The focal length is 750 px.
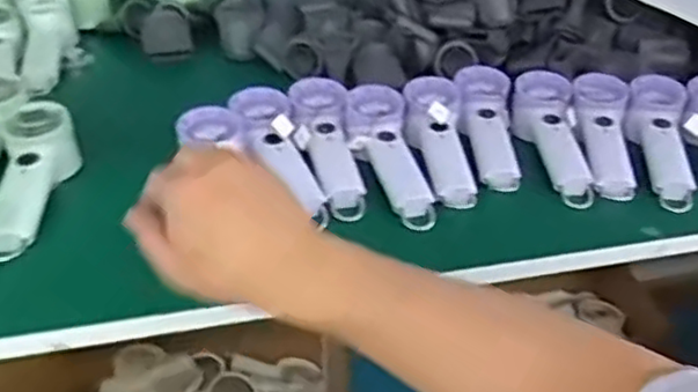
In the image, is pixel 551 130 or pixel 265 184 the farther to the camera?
pixel 551 130

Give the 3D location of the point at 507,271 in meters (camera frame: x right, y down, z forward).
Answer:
(0.146, 0.069, 0.681)

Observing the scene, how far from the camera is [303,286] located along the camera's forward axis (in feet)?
1.505

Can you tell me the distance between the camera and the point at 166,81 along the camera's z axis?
3.477ft

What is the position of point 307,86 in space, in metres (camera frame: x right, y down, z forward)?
(-0.046, -0.124, 0.855)

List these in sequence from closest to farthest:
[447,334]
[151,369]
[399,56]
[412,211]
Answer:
[447,334] → [412,211] → [399,56] → [151,369]

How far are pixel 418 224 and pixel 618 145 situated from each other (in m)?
0.264

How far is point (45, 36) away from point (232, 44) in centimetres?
24.2

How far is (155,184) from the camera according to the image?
19.99 inches

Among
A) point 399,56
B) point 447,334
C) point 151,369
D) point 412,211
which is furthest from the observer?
point 151,369

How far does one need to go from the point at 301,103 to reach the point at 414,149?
134mm

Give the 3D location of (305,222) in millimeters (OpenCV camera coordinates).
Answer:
(-28, 17, 484)

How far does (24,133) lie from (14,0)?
0.402 m

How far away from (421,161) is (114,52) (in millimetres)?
510

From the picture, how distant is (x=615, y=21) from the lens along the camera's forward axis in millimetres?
1048

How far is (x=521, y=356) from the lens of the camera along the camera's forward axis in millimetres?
452

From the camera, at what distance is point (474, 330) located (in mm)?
453

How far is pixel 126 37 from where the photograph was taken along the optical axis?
1.117m

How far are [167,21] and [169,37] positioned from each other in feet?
0.074

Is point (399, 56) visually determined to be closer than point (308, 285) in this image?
No

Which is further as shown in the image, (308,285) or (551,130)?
(551,130)

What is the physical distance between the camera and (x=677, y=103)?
843 millimetres

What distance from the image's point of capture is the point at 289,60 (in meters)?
1.019
